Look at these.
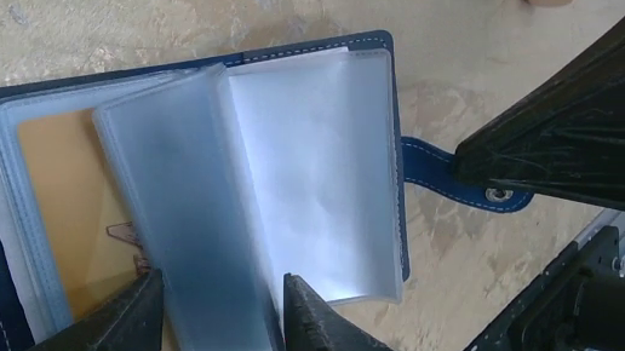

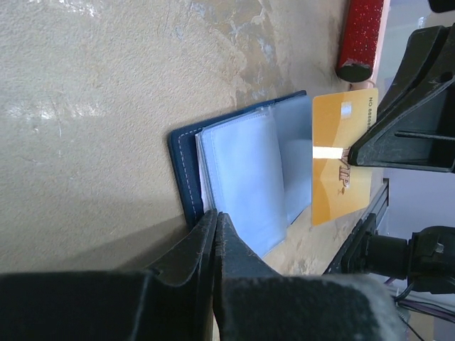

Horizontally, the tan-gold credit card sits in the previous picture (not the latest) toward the left.
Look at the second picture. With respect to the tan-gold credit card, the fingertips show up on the left side of the frame.
